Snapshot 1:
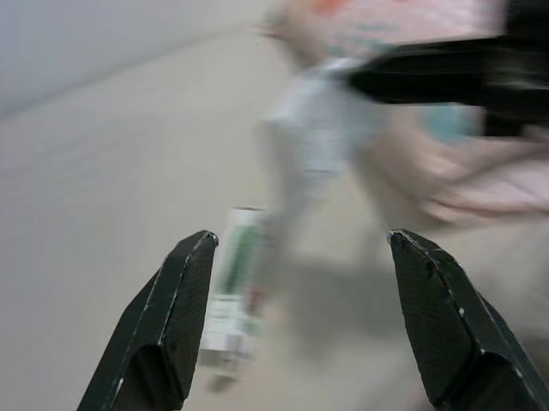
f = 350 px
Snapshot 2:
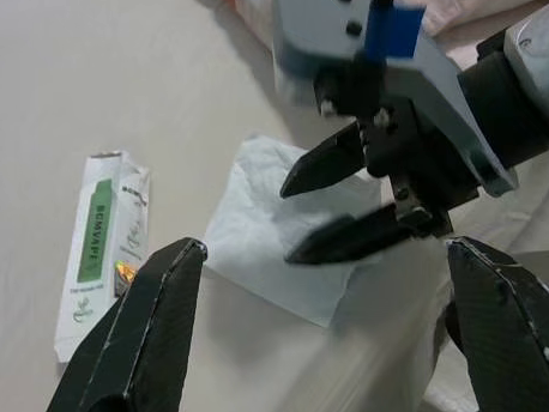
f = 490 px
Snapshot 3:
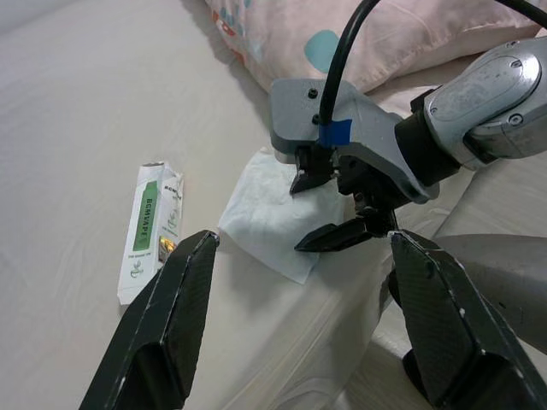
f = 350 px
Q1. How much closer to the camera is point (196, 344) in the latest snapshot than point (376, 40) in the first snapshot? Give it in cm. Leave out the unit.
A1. 32.3

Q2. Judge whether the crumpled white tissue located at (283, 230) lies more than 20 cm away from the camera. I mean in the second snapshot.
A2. yes

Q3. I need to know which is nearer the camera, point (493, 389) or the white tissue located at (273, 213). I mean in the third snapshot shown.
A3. point (493, 389)

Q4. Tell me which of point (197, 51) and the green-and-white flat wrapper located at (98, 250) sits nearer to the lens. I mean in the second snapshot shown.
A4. green-and-white flat wrapper located at (98, 250)

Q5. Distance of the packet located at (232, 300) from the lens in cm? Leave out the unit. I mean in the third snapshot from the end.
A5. 29.3

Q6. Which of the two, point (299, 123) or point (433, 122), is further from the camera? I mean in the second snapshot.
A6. point (299, 123)

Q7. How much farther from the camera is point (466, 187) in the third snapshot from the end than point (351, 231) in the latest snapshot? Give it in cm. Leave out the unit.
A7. 7.1

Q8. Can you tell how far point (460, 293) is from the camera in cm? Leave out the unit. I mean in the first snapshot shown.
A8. 7.7

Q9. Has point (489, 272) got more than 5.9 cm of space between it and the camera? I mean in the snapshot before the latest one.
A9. yes

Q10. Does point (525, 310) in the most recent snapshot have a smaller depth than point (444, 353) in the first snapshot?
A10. no

